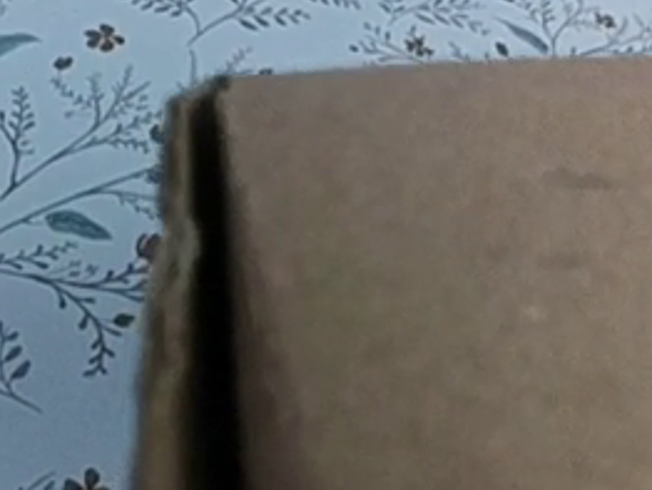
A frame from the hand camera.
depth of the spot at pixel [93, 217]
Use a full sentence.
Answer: The spot at pixel [93, 217] appears at a camera distance of 27.9 cm.
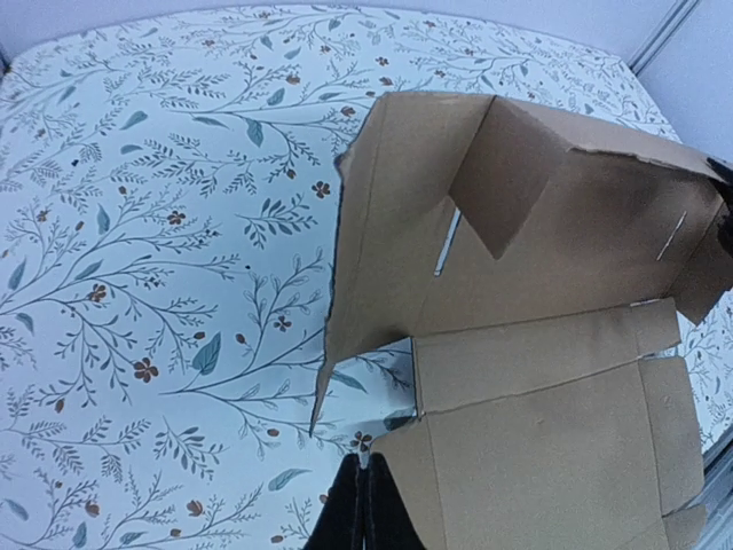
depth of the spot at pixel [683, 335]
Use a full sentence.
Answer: The spot at pixel [683, 335] appears at a camera distance of 36.6 cm.
